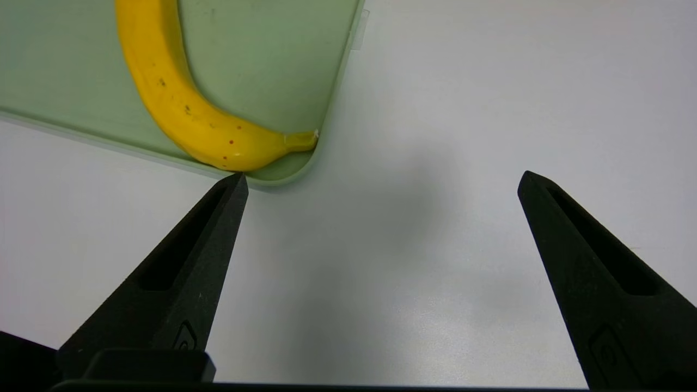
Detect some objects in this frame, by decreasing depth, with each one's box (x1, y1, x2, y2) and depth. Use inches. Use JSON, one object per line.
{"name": "green tray", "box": [0, 0, 363, 186], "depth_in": 9.7}
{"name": "yellow banana", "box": [115, 0, 319, 171], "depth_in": 8.5}

